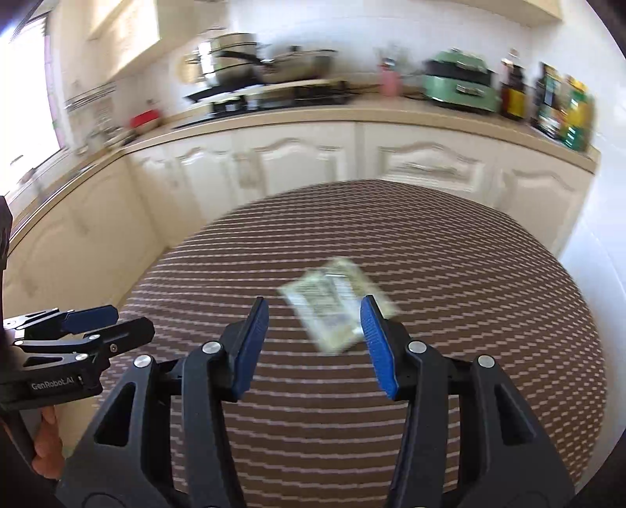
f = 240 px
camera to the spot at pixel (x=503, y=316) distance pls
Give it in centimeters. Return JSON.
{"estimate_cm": 16.9}

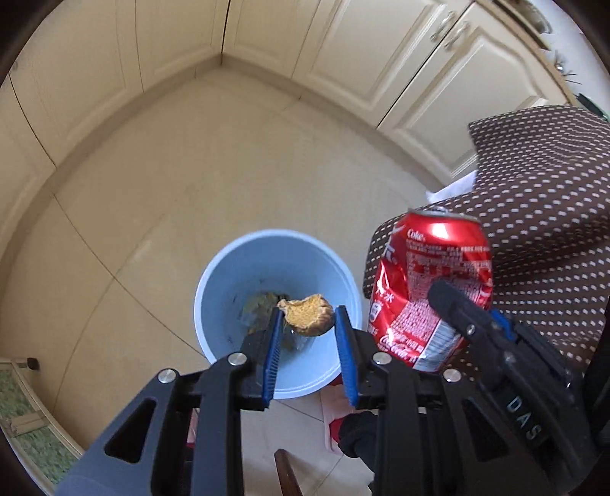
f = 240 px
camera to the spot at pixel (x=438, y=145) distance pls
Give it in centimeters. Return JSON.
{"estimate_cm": 70.5}

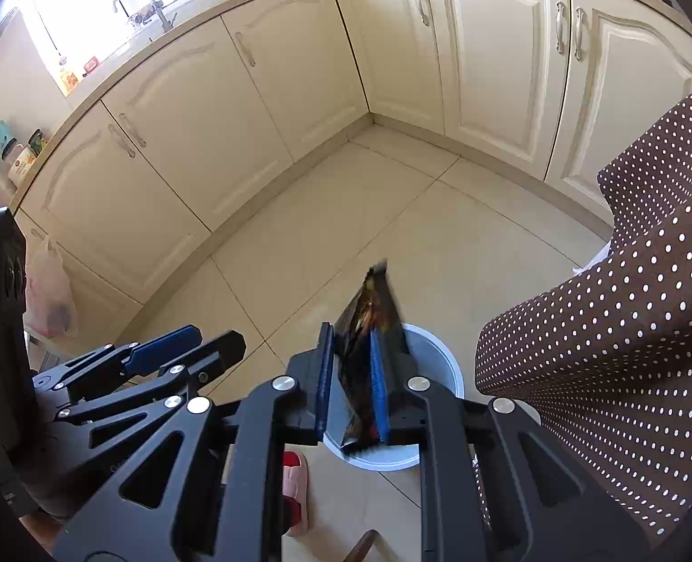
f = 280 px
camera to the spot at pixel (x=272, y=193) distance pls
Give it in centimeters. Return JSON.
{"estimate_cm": 106.6}

